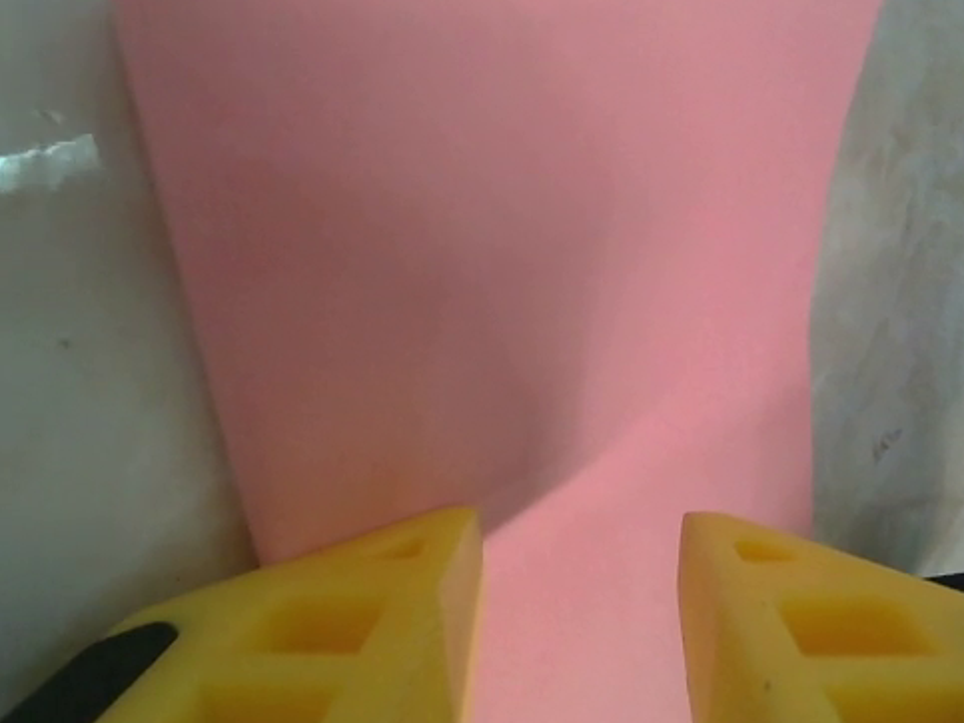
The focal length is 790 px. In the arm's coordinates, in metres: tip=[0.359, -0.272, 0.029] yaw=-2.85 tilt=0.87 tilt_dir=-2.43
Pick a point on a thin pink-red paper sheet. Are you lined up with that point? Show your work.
Thin pink-red paper sheet: at (491, 188)
Going straight down, the gripper lands at: (506, 512)
Offset right in the picture: about -0.003 m
Offset up in the picture: about 0.043 m
Picture right, in the arm's axes = (cos(yaw), sin(yaw)) = (cos(-2.85), sin(-2.85)) = (-0.958, -0.287)
Picture up, in the arm's axes = (-sin(yaw), cos(yaw)) = (0.287, -0.958)
Move = offset right * picture right + offset up * picture up = -0.003 * (-0.958, -0.287) + 0.043 * (0.287, -0.958) = (0.015, -0.040) m
Target = tip + move = (0.359, -0.272) + (0.015, -0.040) = (0.374, -0.312) m
Length of the move = sqrt(0.015^2 + (-0.040)^2) = 0.043 m
Lined up (within 0.02 m)? 0.043 >= 0.02, so no
